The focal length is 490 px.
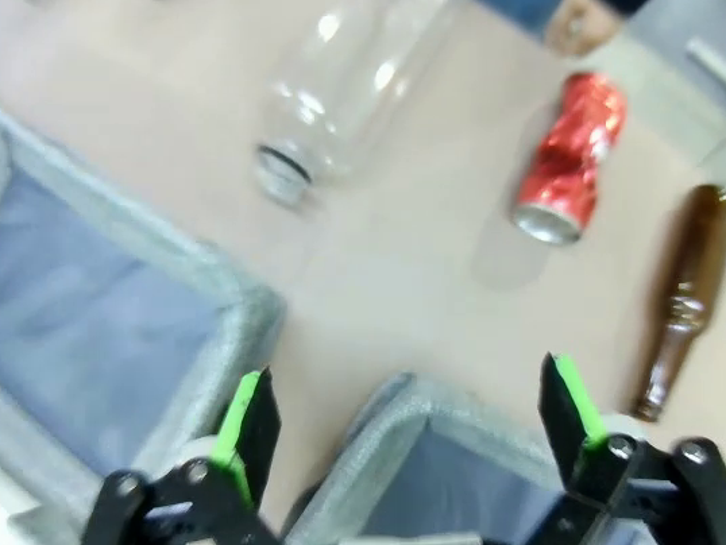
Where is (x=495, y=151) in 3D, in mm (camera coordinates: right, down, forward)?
(100, -91, 355)

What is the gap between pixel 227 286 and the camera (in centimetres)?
22.3

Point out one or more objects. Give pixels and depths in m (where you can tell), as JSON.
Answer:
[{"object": "clear bottle", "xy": [351, 80]}, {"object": "red can", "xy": [572, 153], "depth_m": 0.316}, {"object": "brown bottle", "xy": [680, 286], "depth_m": 0.312}]

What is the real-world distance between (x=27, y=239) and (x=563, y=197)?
1.295 ft

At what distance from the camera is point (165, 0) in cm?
36.0

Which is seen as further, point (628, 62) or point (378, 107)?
point (628, 62)

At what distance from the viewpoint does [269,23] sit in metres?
0.36

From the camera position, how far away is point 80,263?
32.4 centimetres

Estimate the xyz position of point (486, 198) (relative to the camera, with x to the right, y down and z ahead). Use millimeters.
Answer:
(90, -54, 349)

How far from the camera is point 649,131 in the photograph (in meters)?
0.37

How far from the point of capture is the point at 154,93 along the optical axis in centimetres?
34.8

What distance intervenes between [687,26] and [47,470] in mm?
2078

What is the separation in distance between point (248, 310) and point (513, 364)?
195 millimetres

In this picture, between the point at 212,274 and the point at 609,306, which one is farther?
the point at 609,306

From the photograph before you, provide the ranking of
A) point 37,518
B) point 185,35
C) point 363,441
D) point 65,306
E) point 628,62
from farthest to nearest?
point 628,62
point 185,35
point 65,306
point 37,518
point 363,441

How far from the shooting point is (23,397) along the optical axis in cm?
30.8

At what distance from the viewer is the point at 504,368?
333 mm

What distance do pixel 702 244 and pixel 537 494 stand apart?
0.23 metres
